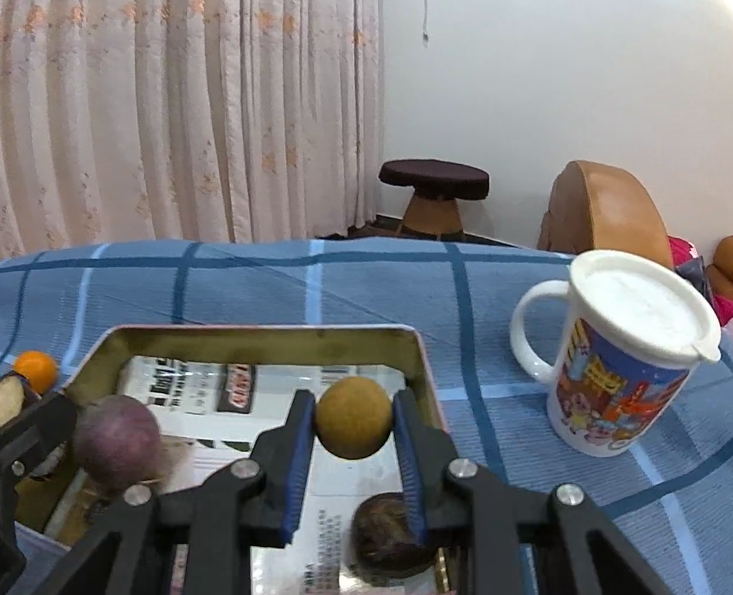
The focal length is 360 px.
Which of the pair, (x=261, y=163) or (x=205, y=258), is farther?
(x=261, y=163)

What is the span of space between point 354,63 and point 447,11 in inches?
29.61

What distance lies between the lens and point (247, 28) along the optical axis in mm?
1134

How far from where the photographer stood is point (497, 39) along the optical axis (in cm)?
170.6

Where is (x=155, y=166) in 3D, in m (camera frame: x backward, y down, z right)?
(-1.061, -0.478, -0.745)

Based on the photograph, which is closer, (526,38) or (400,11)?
(526,38)

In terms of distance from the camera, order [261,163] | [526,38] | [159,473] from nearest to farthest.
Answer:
[159,473]
[261,163]
[526,38]

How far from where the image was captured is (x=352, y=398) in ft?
0.359

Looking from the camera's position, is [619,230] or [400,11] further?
[400,11]

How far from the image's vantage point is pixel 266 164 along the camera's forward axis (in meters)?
1.527

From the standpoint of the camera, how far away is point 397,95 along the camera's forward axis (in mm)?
2176

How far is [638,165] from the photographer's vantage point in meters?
1.635

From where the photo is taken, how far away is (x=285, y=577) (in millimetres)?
117

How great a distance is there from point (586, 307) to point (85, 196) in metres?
1.259

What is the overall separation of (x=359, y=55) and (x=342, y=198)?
938mm

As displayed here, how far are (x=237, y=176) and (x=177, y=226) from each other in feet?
1.056

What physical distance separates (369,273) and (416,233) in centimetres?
182.1

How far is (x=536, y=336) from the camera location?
0.238m

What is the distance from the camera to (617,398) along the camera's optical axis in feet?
0.473

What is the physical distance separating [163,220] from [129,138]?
1.146ft

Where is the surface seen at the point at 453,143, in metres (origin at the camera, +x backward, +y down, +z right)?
(-2.205, -1.033, 0.588)

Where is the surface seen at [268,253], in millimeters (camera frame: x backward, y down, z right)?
(-271, -35, -76)

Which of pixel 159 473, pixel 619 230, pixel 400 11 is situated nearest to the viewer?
pixel 159 473
